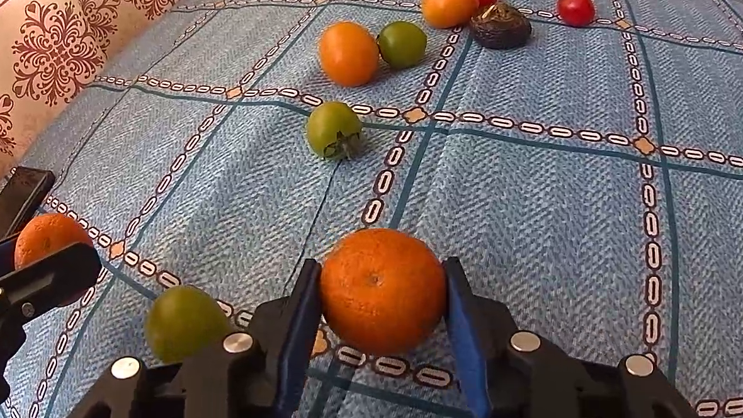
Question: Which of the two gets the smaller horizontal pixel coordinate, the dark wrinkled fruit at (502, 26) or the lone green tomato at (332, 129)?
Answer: the lone green tomato

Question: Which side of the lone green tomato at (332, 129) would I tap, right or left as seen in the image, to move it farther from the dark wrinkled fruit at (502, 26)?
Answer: right

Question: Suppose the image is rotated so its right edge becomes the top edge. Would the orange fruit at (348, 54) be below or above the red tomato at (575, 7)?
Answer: below

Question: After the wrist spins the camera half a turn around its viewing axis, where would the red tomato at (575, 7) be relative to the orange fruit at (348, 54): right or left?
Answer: left

